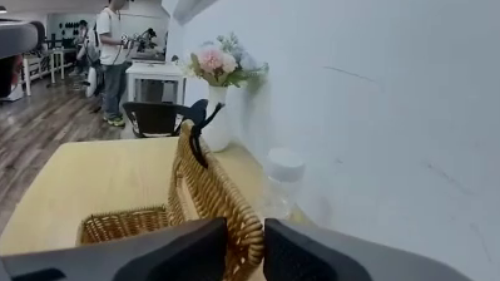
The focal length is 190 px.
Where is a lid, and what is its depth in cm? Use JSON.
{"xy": [282, 166], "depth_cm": 28.7}
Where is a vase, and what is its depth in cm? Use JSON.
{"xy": [216, 132], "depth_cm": 56.9}
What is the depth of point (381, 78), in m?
0.239
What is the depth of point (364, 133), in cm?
26.9
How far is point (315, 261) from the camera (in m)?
0.065
